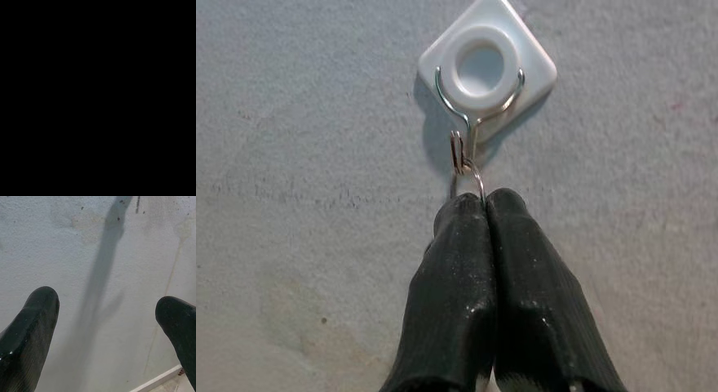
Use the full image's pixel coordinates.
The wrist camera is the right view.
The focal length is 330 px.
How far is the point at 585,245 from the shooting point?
12.6cm

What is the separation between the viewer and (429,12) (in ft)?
0.430

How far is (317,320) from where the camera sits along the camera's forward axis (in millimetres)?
193

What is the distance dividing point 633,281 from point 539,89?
0.261ft

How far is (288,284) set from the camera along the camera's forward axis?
0.195 m

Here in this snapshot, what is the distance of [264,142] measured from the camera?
0.179m

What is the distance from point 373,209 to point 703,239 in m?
0.136

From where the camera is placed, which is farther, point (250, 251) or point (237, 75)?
point (250, 251)

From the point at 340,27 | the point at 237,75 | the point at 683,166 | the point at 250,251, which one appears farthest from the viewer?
the point at 250,251

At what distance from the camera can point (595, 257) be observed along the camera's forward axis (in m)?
0.126

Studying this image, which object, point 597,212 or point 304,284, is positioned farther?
point 304,284

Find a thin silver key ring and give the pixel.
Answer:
(467, 172)

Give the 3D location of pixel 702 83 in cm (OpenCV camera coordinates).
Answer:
(7.8, -3.5, 10.4)

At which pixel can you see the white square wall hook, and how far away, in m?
[487,69], 0.119 m

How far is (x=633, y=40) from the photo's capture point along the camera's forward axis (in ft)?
0.350

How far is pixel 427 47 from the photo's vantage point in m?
0.134

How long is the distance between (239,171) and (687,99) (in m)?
0.221

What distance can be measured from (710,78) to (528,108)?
0.057m

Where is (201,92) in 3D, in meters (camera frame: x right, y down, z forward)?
(-0.148, -0.058, 0.188)
